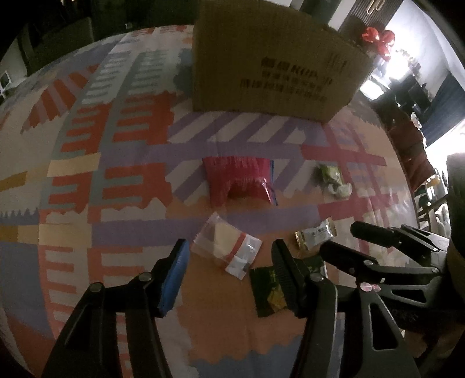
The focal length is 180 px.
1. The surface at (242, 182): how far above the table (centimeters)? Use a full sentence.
Relative to the table, the height of the surface at (242, 182) is 2.9 centimeters.
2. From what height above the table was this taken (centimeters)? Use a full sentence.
The camera is 17.3 centimeters above the table.
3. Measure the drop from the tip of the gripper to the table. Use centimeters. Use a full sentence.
To bring its tips level with the table, the hand must descend 4.0 centimeters.
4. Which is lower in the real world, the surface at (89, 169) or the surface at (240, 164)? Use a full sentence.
The one that's lower is the surface at (89, 169).
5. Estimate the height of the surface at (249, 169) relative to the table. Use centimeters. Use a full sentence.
Measured up from the table, the surface at (249, 169) is at 2.8 centimeters.
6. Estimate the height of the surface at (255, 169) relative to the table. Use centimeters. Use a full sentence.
Relative to the table, the height of the surface at (255, 169) is 2.7 centimeters.
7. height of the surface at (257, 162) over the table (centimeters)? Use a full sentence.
The surface at (257, 162) is 2.5 centimeters above the table.
